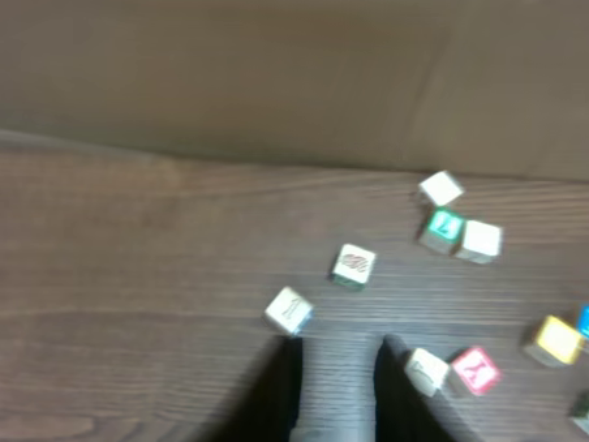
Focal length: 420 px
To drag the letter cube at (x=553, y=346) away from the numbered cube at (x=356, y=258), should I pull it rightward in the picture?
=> yes
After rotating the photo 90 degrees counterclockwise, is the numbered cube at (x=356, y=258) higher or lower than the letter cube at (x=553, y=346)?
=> lower
